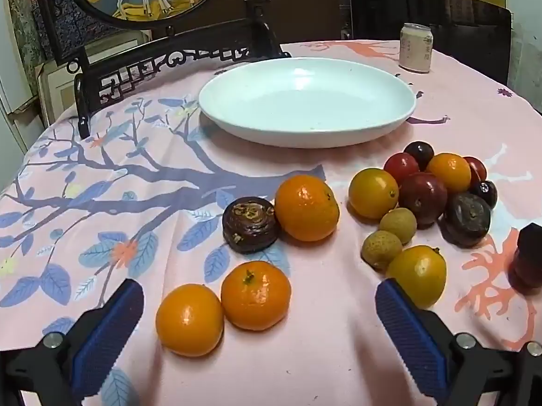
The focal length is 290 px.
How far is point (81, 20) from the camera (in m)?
0.997
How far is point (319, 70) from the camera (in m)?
0.398
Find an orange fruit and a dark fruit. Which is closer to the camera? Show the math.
Orange fruit: pixel (257, 290), depth ≈ 14.0 cm
Dark fruit: pixel (422, 192), depth ≈ 17.4 cm
Compare the depths: 14.0 < 17.4
Closer to the camera: orange fruit
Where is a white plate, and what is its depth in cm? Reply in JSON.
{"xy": [293, 102], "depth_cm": 35.1}
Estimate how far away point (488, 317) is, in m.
0.123
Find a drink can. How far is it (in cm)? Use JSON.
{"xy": [417, 39], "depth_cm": 39.6}
